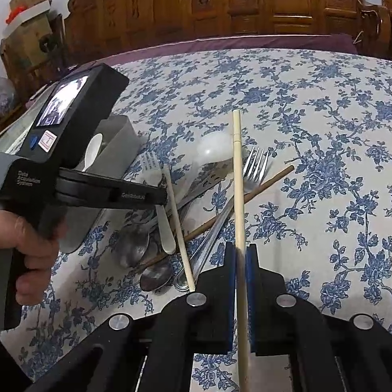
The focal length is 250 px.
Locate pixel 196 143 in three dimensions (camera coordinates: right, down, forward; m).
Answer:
(-0.001, -0.074, 0.348)

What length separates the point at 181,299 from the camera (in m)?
0.081

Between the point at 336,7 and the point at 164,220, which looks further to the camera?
the point at 336,7

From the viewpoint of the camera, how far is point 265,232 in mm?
231

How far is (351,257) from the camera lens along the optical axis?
0.187m

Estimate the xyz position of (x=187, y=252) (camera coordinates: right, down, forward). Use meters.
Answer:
(-0.009, 0.055, 0.241)

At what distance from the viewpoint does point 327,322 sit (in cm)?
6.3

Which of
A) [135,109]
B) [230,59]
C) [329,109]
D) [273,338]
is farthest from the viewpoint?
[230,59]

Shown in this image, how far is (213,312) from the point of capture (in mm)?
78

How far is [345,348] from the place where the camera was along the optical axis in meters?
0.056

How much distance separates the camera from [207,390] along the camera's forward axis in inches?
6.01

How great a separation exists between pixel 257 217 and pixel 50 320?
10.53 inches

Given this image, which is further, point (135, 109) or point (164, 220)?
point (135, 109)

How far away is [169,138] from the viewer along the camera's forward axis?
0.374 metres

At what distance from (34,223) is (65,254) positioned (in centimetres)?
15.1

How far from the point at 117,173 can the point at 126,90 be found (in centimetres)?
33.9

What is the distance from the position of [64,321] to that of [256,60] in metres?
0.608
